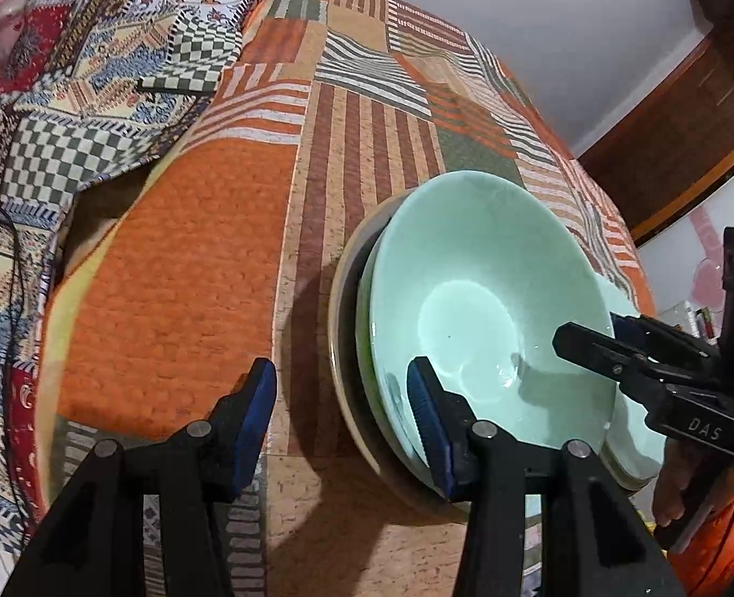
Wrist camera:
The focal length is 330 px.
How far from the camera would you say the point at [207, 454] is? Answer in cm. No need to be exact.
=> Estimated at 7 cm.
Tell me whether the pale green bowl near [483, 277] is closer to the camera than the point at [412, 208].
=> no
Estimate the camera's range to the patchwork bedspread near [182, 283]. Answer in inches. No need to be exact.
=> Its depth is about 5 in.
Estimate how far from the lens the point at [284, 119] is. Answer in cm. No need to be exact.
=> It's about 21 cm away.
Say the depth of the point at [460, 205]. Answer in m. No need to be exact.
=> It's roughly 0.14 m from the lens.
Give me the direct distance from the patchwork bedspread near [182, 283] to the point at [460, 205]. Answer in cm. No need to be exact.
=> Best guess: 14 cm.
